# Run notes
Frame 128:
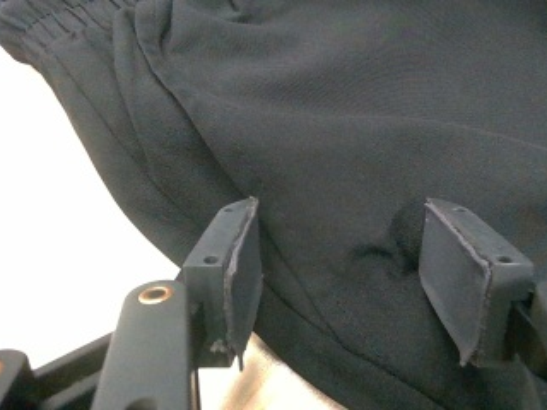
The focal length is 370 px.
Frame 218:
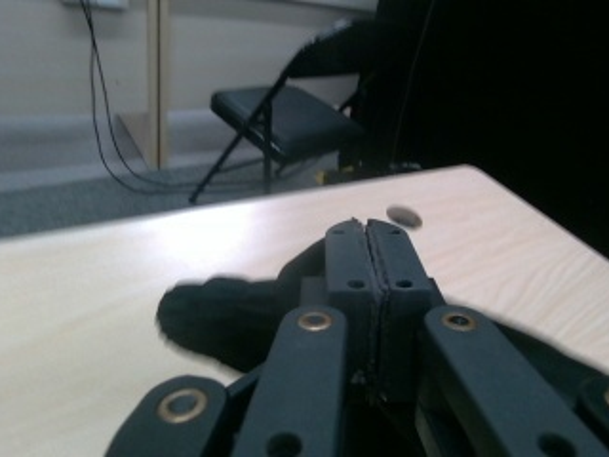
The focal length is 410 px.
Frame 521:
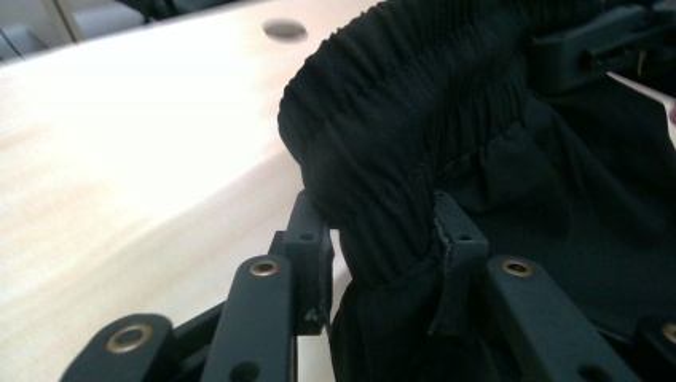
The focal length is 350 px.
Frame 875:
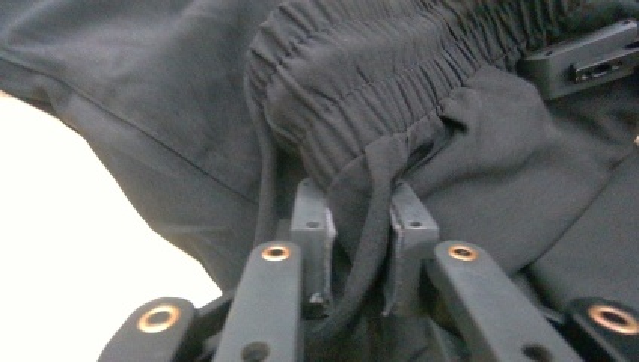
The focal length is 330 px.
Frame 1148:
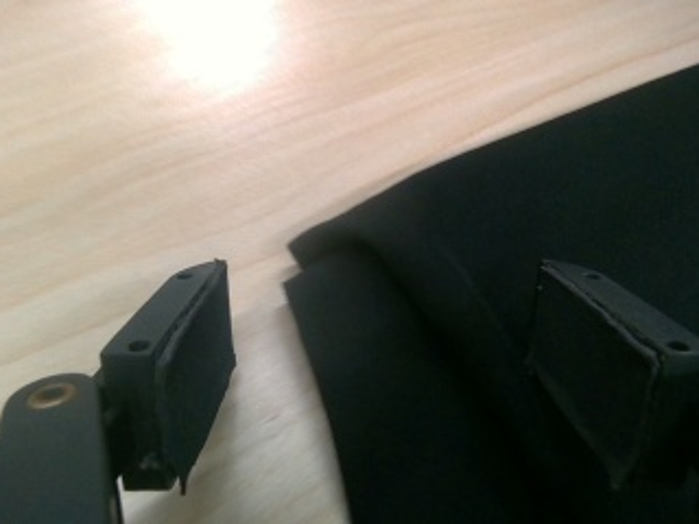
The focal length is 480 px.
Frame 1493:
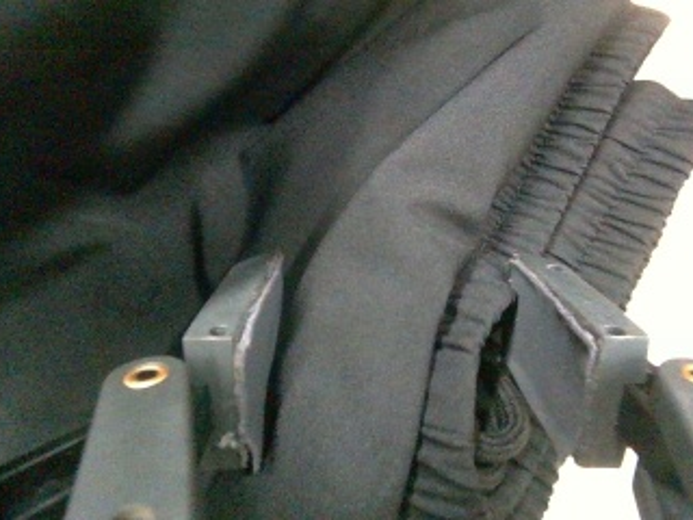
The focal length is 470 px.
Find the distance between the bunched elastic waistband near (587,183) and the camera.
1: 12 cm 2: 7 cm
1
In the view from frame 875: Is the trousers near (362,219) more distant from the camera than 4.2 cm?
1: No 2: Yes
2
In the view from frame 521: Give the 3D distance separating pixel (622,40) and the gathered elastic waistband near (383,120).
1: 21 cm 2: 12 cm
2
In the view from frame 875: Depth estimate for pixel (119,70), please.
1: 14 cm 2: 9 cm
1
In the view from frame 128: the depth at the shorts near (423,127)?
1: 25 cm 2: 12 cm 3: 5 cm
2
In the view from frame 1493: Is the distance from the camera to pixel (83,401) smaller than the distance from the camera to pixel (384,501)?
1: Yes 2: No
2
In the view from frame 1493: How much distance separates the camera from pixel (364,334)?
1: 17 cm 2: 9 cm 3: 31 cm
2
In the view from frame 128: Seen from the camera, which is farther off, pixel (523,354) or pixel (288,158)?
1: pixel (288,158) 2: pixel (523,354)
1
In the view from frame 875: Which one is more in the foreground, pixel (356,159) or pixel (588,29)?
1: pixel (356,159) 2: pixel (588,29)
1
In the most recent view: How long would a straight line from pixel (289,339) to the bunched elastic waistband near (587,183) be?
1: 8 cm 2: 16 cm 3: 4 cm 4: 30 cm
1
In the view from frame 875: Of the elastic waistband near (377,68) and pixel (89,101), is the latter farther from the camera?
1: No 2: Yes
2
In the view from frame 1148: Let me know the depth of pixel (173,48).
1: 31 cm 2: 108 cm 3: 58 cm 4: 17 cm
4
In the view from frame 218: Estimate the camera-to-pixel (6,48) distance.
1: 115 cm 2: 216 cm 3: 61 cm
1
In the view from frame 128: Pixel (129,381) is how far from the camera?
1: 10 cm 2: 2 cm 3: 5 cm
3
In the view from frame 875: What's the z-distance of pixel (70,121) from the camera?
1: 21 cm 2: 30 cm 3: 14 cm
3
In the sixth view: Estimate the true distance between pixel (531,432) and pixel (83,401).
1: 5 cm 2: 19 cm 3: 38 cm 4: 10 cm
4
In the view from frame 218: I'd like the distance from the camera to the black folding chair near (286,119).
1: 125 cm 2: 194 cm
1
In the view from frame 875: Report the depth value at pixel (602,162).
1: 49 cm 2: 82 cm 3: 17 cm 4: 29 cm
3
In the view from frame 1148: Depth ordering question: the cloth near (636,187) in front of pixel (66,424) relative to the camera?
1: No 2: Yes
1
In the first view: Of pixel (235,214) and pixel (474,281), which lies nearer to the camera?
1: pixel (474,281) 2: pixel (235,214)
1
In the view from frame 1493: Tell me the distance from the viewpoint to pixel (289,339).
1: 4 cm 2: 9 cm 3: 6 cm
2
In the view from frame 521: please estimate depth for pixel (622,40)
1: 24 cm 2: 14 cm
2
